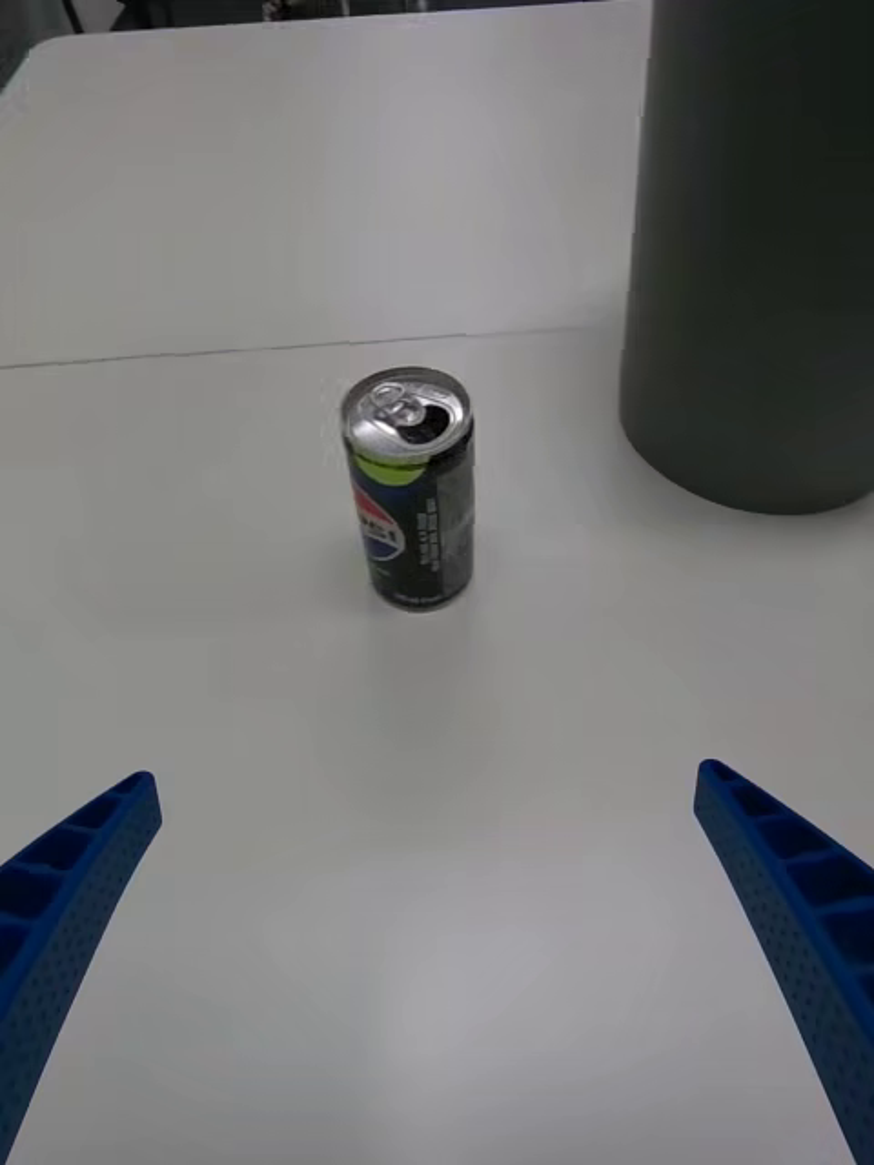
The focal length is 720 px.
**Tell me if the can would slide into a 2.4 centimeters opening without touching the sides. Answer yes or no.**
no

**Depth reading at the can, in centimeters? Just the number.**
26.7

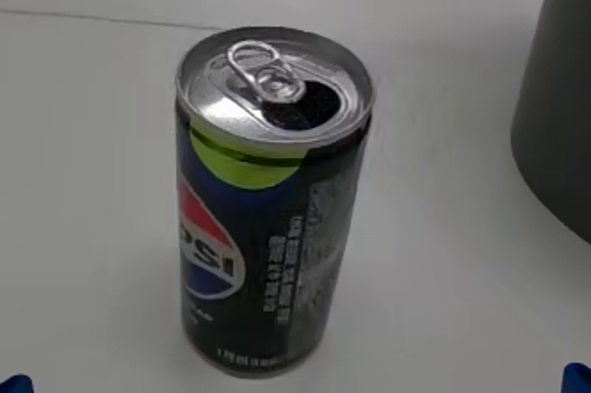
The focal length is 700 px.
**Depth reading at the can, in centimeters? Just the number.**
16.7

